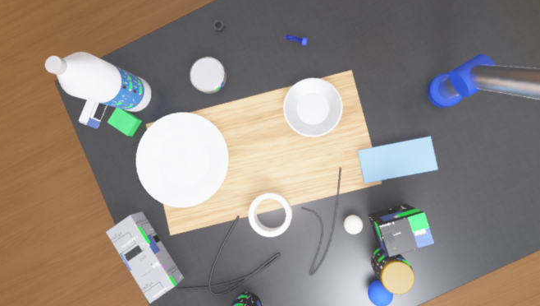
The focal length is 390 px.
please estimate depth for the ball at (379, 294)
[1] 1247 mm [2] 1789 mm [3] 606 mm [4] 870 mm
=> 4
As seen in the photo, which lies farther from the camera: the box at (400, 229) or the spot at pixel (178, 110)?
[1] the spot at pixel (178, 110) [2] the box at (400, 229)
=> 1
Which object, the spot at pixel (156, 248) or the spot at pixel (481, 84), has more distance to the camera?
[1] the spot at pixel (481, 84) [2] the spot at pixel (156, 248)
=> 2
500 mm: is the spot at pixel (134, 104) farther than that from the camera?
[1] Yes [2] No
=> 1
